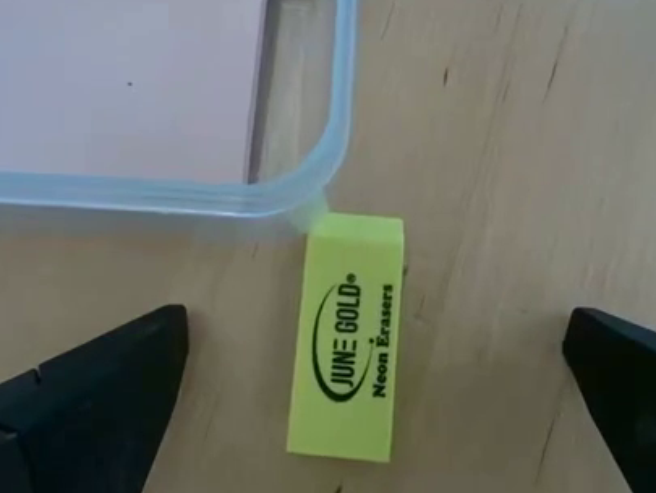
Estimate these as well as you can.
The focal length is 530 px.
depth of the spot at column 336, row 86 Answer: 0.117 meters.
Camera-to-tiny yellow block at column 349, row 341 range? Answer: 0.103 meters.
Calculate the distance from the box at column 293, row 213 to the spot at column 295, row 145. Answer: 0.016 meters.
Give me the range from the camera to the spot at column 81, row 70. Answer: 0.115 meters.
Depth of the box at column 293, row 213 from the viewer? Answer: 0.111 meters.
